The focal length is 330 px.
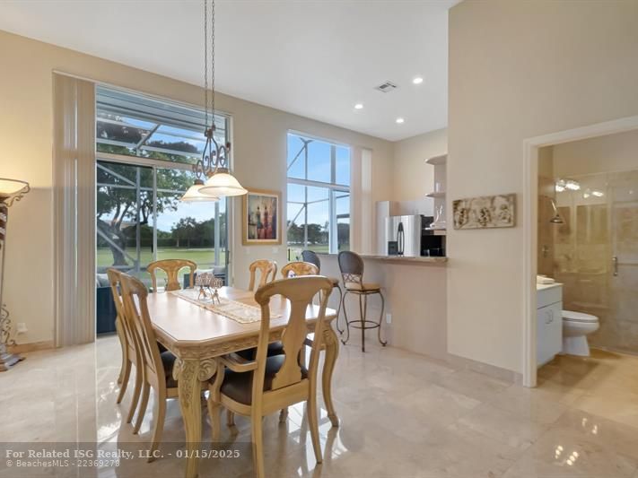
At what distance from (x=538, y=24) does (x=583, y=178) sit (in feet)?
7.28

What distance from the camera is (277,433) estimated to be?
2.16m

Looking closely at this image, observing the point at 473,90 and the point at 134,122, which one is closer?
the point at 473,90

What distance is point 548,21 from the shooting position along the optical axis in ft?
9.11

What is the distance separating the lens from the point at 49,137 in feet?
12.2

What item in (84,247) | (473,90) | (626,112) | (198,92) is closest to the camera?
(626,112)

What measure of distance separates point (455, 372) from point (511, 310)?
0.79m

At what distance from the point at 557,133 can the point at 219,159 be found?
278 cm

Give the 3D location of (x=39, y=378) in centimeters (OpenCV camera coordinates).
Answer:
(-252, 126, 296)

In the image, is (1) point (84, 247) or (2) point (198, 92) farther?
(2) point (198, 92)

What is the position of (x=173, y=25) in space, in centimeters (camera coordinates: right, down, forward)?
(-152, -223, 344)

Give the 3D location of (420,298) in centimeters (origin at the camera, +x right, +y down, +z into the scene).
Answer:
(112, 66, 369)

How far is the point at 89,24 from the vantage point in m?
3.40

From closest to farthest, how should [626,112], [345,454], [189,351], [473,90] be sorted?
[189,351], [345,454], [626,112], [473,90]

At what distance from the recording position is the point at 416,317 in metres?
3.73

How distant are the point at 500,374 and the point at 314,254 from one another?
231cm

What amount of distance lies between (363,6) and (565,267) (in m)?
3.96

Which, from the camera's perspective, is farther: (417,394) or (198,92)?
(198,92)

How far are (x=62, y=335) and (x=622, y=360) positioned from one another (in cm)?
616

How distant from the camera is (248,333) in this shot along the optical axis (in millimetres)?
1774

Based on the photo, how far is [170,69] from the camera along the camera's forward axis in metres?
4.32

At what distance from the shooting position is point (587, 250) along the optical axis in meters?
4.14

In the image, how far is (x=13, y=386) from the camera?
2.78m
